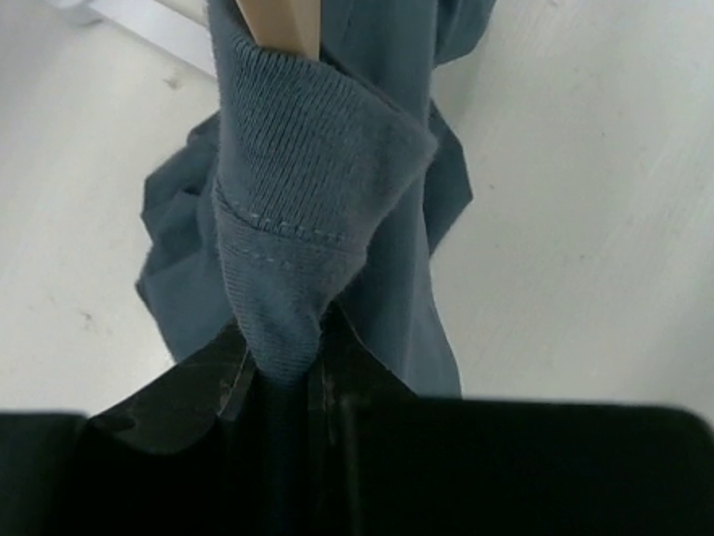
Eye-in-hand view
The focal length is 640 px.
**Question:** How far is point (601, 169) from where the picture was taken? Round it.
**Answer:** 42 centimeters

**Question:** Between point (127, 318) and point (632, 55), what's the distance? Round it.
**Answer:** 40 centimeters

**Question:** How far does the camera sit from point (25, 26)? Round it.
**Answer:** 49 centimeters

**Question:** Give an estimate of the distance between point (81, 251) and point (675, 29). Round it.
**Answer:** 45 centimeters

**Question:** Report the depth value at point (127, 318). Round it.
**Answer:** 47 centimeters

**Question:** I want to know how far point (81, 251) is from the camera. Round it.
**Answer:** 48 centimeters

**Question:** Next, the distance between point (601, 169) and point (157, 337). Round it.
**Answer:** 33 centimeters

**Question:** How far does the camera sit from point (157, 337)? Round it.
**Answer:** 47 centimeters

